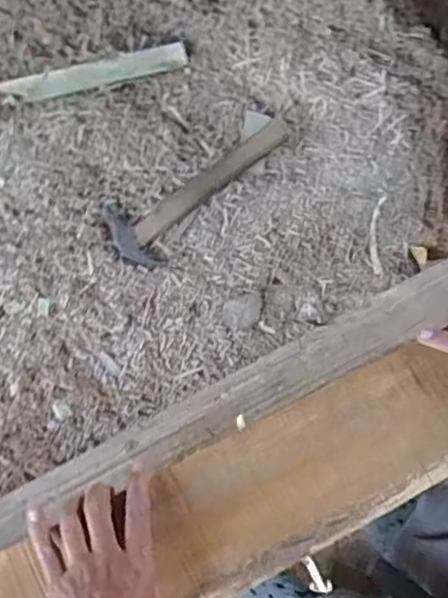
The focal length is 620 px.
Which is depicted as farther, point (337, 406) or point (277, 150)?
point (277, 150)

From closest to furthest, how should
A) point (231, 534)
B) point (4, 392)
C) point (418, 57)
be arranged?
point (231, 534) < point (4, 392) < point (418, 57)

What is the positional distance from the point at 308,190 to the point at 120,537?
51.4 centimetres

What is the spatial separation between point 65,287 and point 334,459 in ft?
1.298

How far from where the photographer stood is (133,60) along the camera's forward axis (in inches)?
31.49

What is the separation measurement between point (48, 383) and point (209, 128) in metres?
0.385

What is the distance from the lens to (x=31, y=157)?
2.422 feet

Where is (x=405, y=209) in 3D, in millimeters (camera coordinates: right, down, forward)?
(245, -120, 848)

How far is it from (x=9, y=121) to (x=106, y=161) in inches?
4.83

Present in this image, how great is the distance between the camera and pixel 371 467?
52.7 centimetres

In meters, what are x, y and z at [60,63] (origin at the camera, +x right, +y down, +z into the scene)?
(-0.200, -0.286, 0.768)

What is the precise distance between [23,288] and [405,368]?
454mm

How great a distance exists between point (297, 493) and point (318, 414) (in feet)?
0.230

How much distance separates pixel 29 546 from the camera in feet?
1.632

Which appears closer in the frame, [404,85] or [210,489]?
[210,489]

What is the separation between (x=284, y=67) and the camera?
83.6cm

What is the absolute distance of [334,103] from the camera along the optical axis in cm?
83.8

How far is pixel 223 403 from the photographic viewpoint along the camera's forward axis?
60.4 cm

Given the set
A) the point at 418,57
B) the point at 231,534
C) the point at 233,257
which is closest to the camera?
the point at 231,534

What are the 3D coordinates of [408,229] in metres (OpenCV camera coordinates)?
(0.249, -0.092, 0.845)

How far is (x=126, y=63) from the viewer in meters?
0.796

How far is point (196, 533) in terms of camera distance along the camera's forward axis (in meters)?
0.505

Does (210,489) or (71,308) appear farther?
(71,308)
